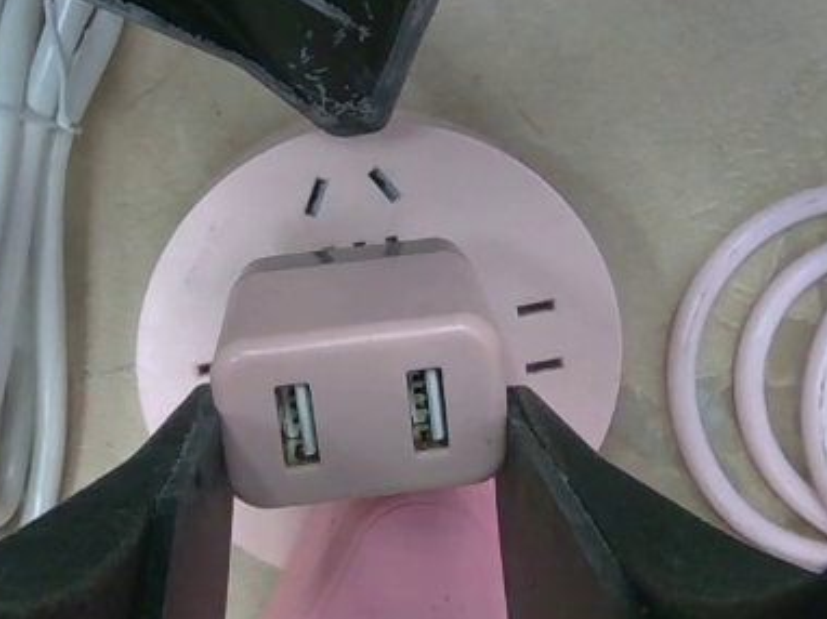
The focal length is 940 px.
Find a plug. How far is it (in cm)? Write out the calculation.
Pixel: (356, 362)
Opposite edges: (212, 390), (500, 353)
Size in pixels = sqrt((500 - 212)**2 + (390 - 353)**2) = 290 px
Physical size ~ 3.9 cm
Distance = focal length * physical size / size in pixels = 940 * 3.9 / 290 = 12.6 cm
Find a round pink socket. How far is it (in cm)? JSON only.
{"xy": [414, 182], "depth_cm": 18.6}
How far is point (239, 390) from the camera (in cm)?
12.6
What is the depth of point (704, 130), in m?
0.236
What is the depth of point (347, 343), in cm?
12.5
